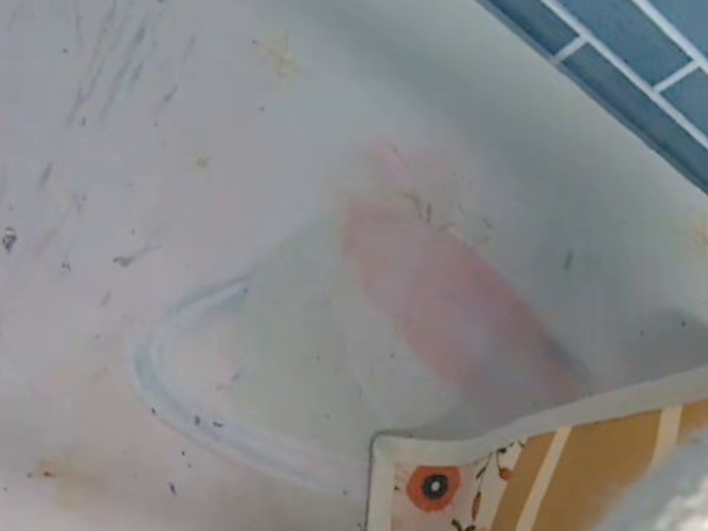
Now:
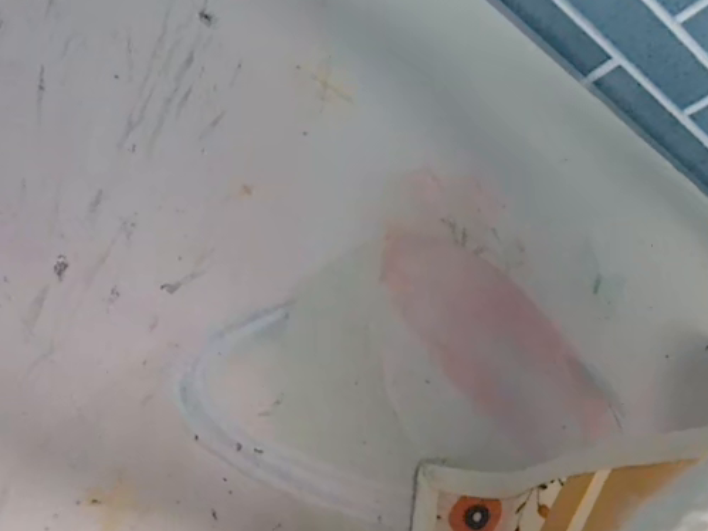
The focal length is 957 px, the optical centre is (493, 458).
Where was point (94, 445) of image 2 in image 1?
[46, 418]
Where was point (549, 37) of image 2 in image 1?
[515, 15]
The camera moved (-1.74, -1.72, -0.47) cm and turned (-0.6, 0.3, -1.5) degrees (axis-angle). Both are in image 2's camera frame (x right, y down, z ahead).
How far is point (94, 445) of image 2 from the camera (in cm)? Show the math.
In image 1: (46, 418)
Lens distortion: small
With the camera's turn undone = (46, 418) rotated by (0.6, -0.3, 1.5) degrees = (41, 396)
Shift in x = 41 - 94 = -53 px
Pixels from centre = 41 - 493 = -452 px
Depth = (focal length * move right - pixels from centre * move ahead) / shift = (957 * (-1.74) - (-452) * (-0.47)) / (-53) = (-1665.18 - 212.44) / (-53) = -1877.62 / (-53) = 35.4 cm
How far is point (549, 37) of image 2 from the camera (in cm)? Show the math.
In image 1: (515, 15)
Lens distortion: small, but non-square pixels can throw off triangulation
Depth by eye ≈ 61.7 cm
